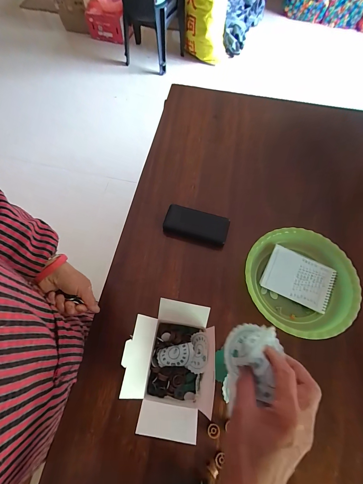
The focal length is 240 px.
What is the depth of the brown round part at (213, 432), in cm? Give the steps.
Endpoints: (213, 423), (213, 439)
Real span ≈ 3.0 cm
Apparent span = 439 - 423 = 16 px
Depth = focal length · real span / apparent span = 240 · 3.0 / 16 = 45.0 cm
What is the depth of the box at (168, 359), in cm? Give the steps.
Endpoints: (168, 299), (169, 441)
Real span ≈ 25.9 cm
Apparent span = √((169 - 168)² + (441 - 299)²) = 142 px
Depth = focal length · real span / apparent span = 240 · 25.9 / 142 = 43.8 cm
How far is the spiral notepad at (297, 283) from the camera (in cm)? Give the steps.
Endpoints: (266, 265), (331, 293)
Real span ≈ 15.9 cm
Apparent span = √((331 - 266)² + (293 - 265)²) = 71 px
Depth = focal length · real span / apparent span = 240 · 15.9 / 71 = 53.7 cm
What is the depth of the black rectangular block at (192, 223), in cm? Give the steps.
Endpoints: (165, 217), (227, 234)
Real span ≈ 16.1 cm
Apparent span = √((227 - 165)² + (234 - 217)²) = 64 px
Depth = focal length · real span / apparent span = 240 · 16.1 / 64 = 60.4 cm
